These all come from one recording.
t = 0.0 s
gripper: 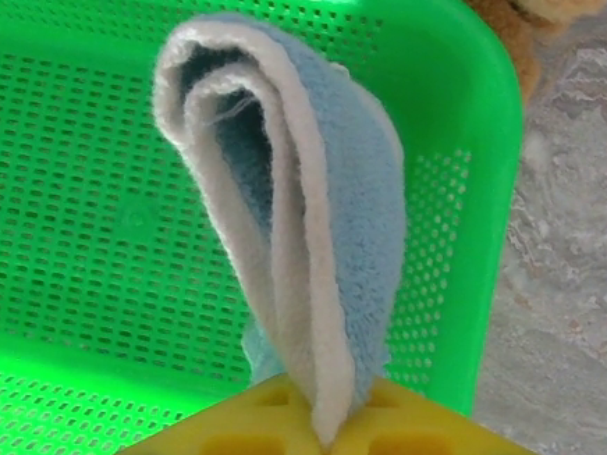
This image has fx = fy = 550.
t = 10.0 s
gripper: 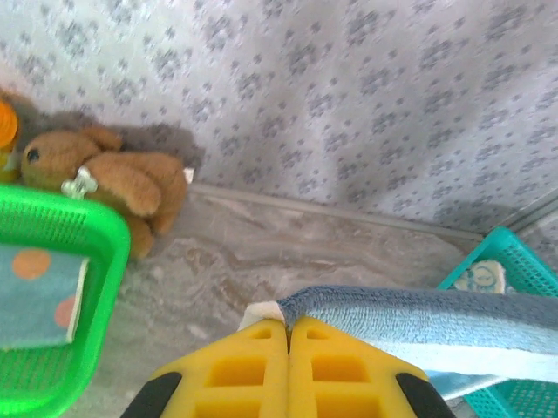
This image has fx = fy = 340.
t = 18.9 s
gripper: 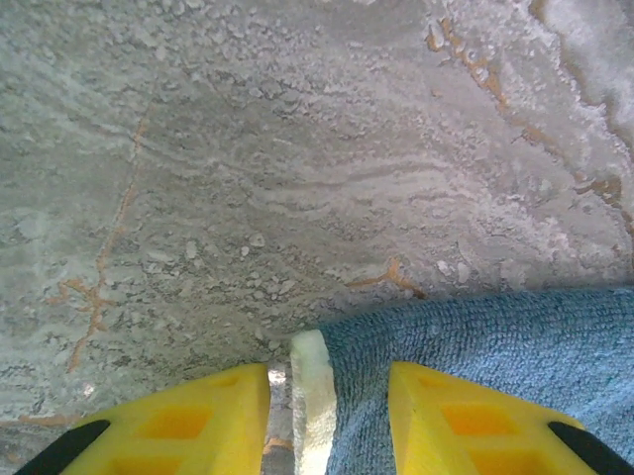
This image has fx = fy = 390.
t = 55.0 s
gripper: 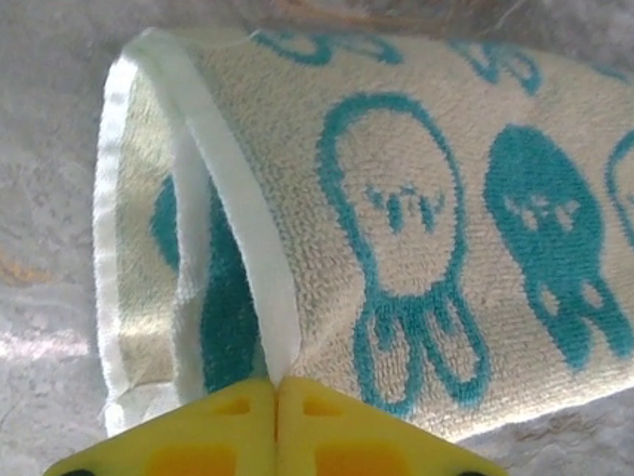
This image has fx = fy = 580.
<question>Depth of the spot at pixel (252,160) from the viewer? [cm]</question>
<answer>10.1 cm.</answer>
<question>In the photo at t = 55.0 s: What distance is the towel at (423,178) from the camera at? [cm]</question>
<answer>12.7 cm.</answer>
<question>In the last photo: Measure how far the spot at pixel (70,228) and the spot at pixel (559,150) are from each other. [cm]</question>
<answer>14.1 cm.</answer>
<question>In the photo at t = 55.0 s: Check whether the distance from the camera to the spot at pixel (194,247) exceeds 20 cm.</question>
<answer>No.</answer>
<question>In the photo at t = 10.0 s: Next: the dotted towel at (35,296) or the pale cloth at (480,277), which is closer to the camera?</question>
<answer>The dotted towel.</answer>
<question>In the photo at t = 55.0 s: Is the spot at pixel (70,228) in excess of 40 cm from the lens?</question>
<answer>No.</answer>
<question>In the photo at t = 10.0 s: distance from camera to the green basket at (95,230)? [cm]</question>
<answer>47.0 cm.</answer>
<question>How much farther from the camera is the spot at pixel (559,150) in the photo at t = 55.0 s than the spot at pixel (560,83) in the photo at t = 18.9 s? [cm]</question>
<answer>7.6 cm.</answer>
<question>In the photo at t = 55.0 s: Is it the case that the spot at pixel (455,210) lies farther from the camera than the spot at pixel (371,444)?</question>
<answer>Yes.</answer>
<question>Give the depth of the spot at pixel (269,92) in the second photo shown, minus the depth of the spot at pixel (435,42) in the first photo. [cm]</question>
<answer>27.9 cm.</answer>
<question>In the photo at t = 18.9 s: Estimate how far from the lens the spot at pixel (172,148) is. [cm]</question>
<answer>7.5 cm.</answer>
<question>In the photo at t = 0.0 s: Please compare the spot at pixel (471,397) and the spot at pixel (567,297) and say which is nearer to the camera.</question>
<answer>The spot at pixel (471,397).</answer>
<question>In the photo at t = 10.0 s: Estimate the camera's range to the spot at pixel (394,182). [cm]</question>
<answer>70.3 cm.</answer>
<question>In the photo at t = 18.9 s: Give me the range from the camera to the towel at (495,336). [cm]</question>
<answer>9.5 cm.</answer>
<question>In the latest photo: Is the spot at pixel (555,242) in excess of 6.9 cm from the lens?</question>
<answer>Yes.</answer>
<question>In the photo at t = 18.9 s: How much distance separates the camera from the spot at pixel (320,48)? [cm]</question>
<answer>7.7 cm.</answer>
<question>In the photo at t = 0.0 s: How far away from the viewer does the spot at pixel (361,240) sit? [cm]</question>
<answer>7.5 cm.</answer>
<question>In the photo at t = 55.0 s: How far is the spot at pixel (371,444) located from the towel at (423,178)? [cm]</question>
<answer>6.8 cm.</answer>
